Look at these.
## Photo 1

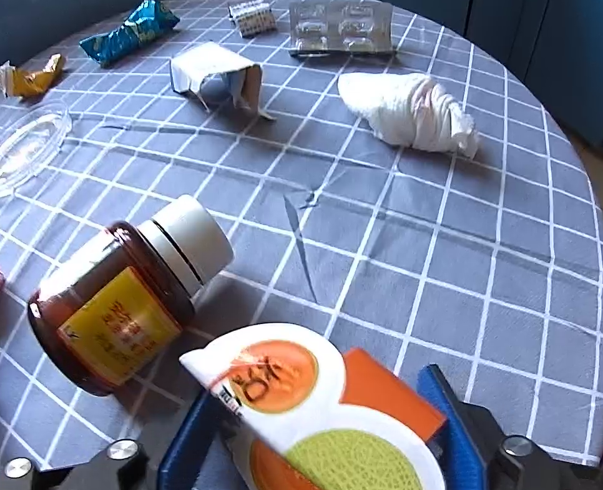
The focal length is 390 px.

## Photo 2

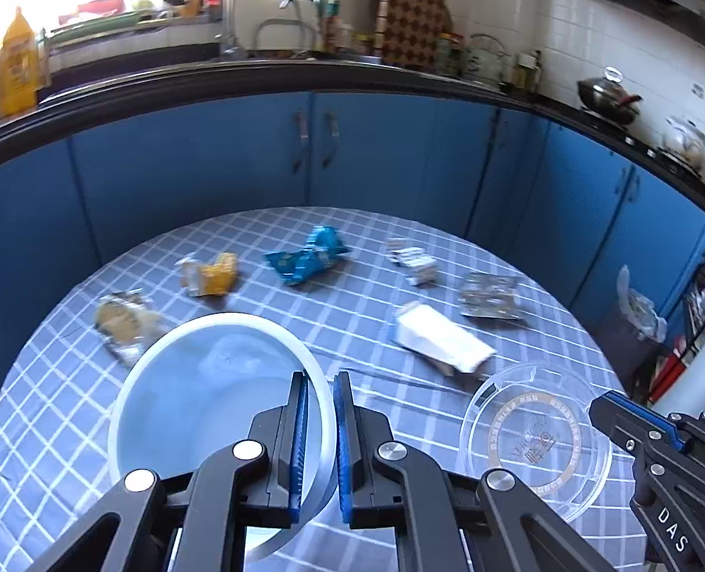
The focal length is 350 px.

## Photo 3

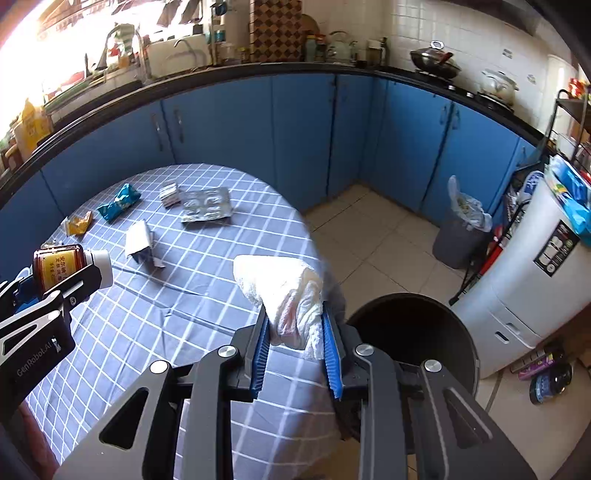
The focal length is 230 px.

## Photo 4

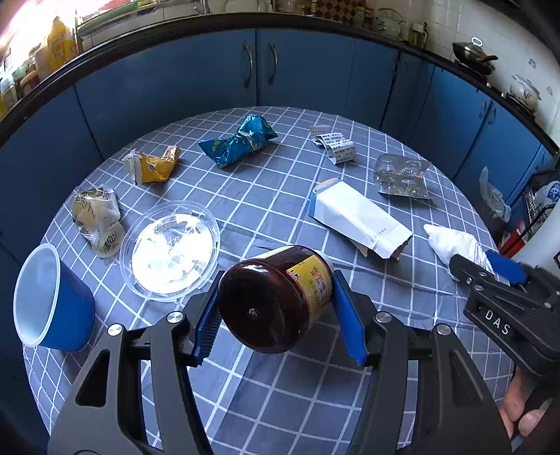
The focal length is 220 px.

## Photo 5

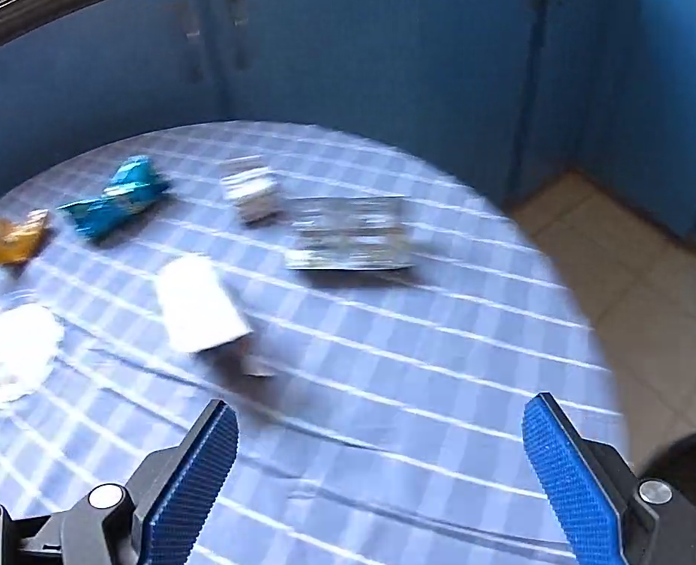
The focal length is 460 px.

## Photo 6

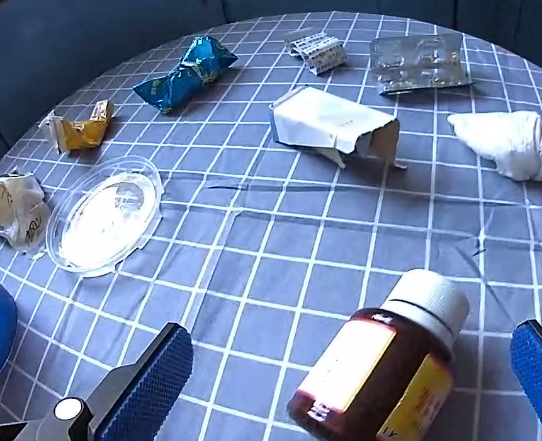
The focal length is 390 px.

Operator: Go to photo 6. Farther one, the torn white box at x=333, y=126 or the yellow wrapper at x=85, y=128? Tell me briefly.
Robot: The yellow wrapper.
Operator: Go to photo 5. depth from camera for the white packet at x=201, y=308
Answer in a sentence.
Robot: I'd estimate 22.1 centimeters.
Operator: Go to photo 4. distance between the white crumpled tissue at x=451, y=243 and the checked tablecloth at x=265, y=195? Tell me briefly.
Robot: Approximately 17.5 centimeters.
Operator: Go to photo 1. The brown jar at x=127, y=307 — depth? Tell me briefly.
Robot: Somewhere near 10.2 centimeters.
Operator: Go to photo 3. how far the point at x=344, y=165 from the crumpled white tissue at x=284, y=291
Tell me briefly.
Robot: Around 124.0 centimeters, point to point.
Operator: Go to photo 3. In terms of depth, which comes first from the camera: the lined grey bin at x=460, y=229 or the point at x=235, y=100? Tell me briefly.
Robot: The point at x=235, y=100, by the look of it.
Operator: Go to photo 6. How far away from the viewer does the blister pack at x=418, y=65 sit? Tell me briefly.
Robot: 25.4 centimeters.
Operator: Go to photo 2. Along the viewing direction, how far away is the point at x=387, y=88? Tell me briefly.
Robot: Around 60.5 centimeters.
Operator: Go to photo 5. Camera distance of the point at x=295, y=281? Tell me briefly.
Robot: Maybe 27.3 centimeters.
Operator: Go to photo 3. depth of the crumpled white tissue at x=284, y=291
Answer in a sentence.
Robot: I'd estimate 11.0 centimeters.
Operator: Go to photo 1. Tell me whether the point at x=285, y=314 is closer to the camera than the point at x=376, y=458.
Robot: no
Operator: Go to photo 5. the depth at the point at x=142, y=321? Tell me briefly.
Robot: Depth: 25.7 centimeters.
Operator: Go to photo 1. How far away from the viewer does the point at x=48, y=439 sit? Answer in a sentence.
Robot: It's 11.1 centimeters away.
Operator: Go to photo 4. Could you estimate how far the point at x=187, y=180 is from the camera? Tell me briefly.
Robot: Close to 20.6 centimeters.
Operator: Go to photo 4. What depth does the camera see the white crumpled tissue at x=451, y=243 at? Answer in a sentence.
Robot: The depth is 14.2 centimeters.
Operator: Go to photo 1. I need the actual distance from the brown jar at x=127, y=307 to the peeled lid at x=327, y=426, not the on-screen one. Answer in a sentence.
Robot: It's about 6.4 centimeters.
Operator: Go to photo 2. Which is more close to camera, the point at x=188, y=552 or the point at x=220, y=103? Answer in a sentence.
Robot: The nearer one is the point at x=188, y=552.
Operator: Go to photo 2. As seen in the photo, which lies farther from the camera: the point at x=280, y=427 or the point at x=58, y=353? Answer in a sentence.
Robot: The point at x=58, y=353 is deeper.
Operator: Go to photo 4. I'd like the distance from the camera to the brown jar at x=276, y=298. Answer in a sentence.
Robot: That's 8.0 centimeters.
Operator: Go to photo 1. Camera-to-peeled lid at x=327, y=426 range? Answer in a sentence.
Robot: That's 8.2 centimeters.
